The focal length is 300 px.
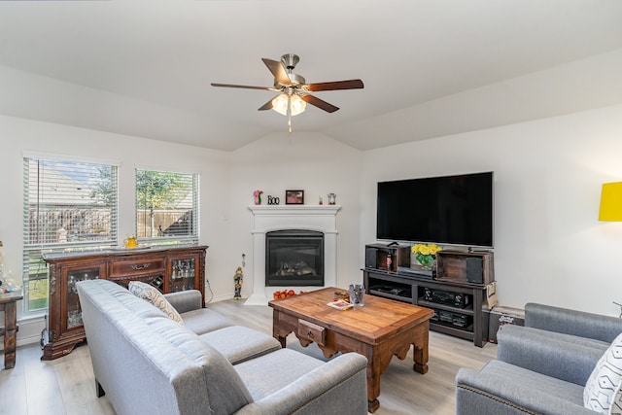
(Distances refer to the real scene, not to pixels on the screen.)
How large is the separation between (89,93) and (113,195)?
4.28 feet

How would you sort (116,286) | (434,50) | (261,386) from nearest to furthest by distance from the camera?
(261,386) → (116,286) → (434,50)

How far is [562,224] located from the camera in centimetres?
320

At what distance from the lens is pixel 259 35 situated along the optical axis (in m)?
2.28

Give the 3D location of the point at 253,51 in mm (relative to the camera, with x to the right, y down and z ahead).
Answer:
(-490, -1318, 2518)

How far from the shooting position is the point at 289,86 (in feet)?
7.47

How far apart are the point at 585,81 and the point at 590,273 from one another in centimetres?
189

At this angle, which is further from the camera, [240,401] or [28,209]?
[28,209]

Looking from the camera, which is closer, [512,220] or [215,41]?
[215,41]

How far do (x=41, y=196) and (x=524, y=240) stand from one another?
5559mm

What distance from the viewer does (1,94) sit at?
2.89 meters

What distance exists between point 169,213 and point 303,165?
7.40ft

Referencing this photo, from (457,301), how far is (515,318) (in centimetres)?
57

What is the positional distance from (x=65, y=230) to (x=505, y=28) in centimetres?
483

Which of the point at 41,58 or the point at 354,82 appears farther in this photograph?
the point at 41,58

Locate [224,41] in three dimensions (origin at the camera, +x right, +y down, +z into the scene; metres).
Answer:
(-0.69, -1.32, 2.36)

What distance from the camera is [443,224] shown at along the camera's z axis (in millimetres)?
3854

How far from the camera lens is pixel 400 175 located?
4672mm

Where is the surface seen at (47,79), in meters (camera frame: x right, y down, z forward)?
(-2.58, -1.26, 2.91)

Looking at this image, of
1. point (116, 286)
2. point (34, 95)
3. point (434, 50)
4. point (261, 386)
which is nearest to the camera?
point (261, 386)

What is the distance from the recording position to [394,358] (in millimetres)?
2920

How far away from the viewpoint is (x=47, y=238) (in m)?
3.40

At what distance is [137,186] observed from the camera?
13.5ft
